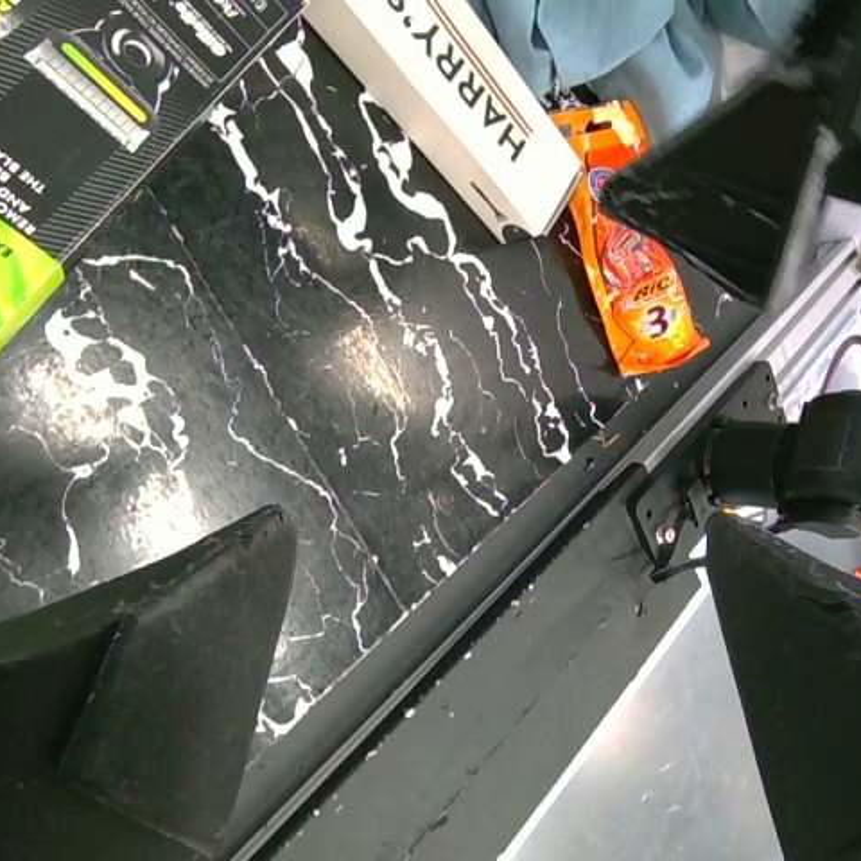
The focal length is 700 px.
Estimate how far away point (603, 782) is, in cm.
46.4
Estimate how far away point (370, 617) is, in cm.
34.9
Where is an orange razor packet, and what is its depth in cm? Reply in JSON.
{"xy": [637, 286], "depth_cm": 44.2}
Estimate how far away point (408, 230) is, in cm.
35.6
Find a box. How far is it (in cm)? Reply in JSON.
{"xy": [426, 58], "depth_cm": 32.0}
